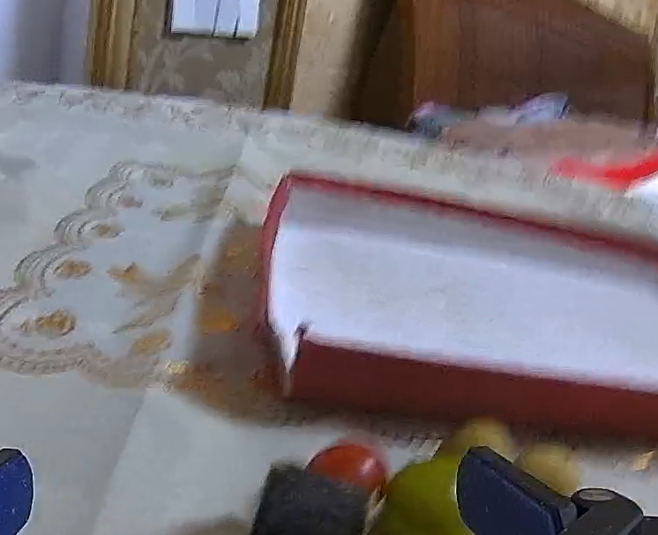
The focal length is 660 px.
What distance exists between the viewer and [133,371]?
0.817 ft

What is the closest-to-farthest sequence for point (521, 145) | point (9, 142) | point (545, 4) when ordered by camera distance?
1. point (9, 142)
2. point (521, 145)
3. point (545, 4)

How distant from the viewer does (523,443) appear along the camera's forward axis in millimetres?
258

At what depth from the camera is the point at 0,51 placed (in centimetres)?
85.7

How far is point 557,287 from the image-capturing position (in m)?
0.415

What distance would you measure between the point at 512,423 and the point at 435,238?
18.3 centimetres

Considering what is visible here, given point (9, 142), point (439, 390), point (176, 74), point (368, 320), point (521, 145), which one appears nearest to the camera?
point (439, 390)

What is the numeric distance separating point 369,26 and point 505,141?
36.9 cm

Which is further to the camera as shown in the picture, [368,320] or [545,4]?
[545,4]

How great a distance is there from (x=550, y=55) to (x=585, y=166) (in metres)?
0.581

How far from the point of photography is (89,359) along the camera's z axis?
250 mm

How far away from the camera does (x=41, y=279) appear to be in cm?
29.7

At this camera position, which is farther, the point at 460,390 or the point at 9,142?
the point at 9,142

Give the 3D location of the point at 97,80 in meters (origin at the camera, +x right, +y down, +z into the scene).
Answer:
(-0.329, -0.275, 0.892)

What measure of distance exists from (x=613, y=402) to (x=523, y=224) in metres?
0.193

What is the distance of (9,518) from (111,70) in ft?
2.929

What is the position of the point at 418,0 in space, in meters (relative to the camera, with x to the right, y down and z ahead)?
(0.191, -0.537, 1.255)

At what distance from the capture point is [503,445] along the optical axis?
22.2cm

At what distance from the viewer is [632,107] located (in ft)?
7.691

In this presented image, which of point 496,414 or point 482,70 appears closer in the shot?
point 496,414

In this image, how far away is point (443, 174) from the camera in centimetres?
62.6

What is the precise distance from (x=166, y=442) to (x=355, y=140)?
501 millimetres

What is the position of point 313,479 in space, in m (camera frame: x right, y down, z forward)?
(-0.003, 0.056, 0.171)
